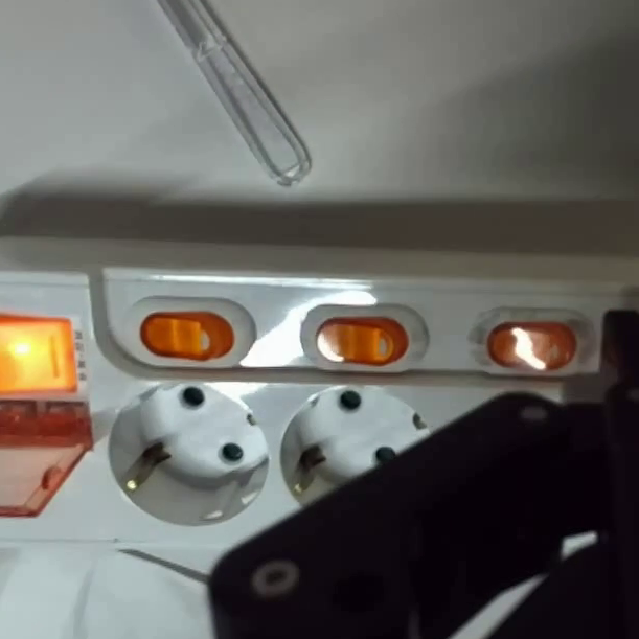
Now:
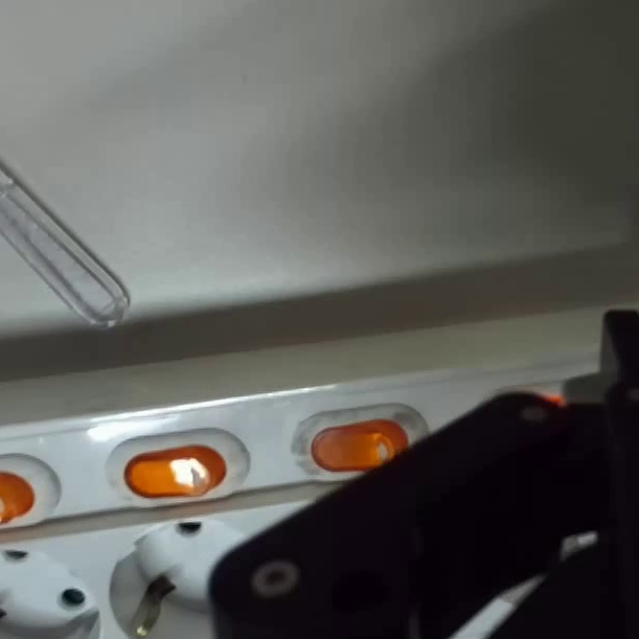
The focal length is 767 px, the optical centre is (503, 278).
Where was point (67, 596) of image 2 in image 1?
[226, 450]
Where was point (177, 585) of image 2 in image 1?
[327, 457]
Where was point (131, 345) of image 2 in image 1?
[318, 229]
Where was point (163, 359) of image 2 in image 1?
[344, 246]
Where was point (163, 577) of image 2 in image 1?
[317, 447]
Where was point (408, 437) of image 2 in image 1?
[577, 345]
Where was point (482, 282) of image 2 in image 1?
out of view
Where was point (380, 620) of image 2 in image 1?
on the gripper
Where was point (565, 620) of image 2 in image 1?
on the gripper
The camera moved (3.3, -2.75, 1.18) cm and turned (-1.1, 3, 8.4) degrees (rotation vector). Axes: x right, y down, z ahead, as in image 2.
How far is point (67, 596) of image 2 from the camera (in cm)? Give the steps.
In image 1: (226, 450)
Lens distortion: small
Corrected for the turn = (226, 450) rotated by (1.1, -3, -8.4) degrees = (209, 480)
Parallax in x = 209 - 67 = 142 px
Pixels from centre = 209 - 503 = -294 px
Depth = (focal length * move right - pixels from centre * move ahead) / parallax = (767 * 3.3 - (-294) * 1.18) / 142 = (2531.1 - (-346.92)) / 142 = 2878.02 / 142 = 20.3 cm
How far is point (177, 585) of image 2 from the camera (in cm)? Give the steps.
In image 1: (327, 457)
Lens distortion: small
Corrected for the turn = (327, 457) rotated by (1.1, -3, -8.4) degrees = (313, 471)
Parallax in x = 313 - 177 = 136 px
Pixels from centre = 313 - 503 = -190 px
Depth = (focal length * move right - pixels from centre * move ahead) / parallax = (767 * 3.3 - (-190) * 1.18) / 136 = (2531.1 - (-224.2)) / 136 = 2755.3 / 136 = 20.3 cm
